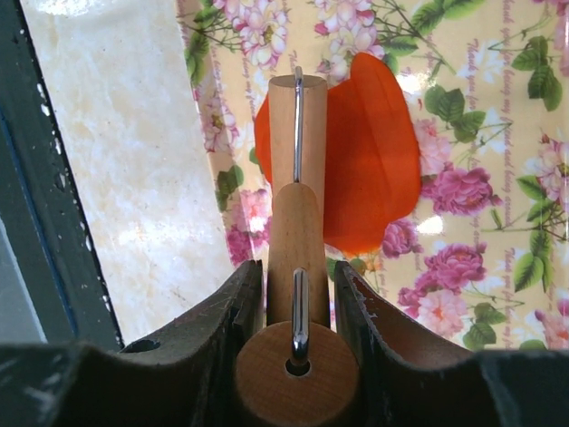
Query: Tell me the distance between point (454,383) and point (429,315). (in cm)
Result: about 22.7 cm
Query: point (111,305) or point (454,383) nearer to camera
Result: point (454,383)
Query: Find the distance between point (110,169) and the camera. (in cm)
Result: about 34.5 cm
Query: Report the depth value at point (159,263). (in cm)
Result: about 35.4 cm
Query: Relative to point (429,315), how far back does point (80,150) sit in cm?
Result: about 10.6 cm
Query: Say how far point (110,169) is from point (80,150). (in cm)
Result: about 3.7 cm
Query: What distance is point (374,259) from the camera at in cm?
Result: about 25.5 cm
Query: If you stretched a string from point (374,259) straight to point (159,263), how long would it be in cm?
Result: about 19.7 cm
